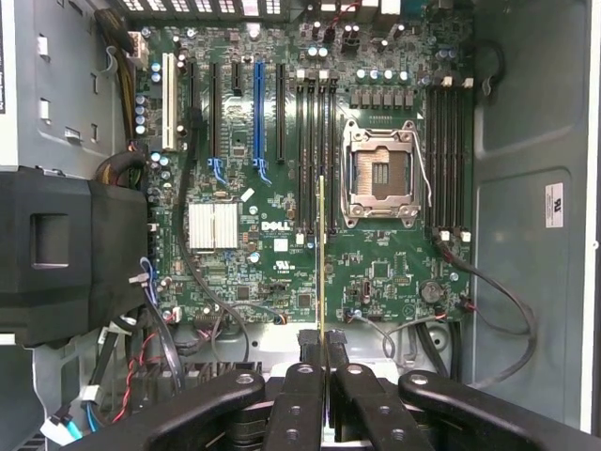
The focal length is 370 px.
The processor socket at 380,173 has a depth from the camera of 14 inches.
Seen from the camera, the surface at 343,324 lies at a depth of 14 inches.
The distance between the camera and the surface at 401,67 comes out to 14 inches.
